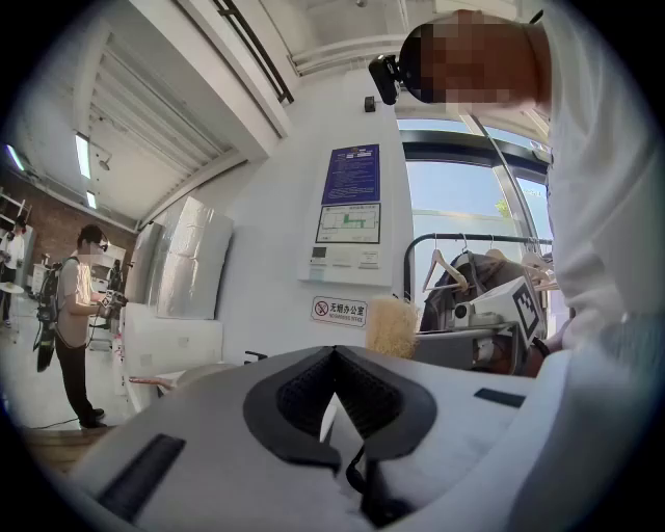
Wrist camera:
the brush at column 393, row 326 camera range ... 0.12 m
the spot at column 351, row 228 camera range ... 0.71 m
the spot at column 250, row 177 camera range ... 1.17 m
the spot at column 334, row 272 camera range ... 0.67 m
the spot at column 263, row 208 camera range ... 0.98 m
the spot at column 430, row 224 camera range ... 0.98 m
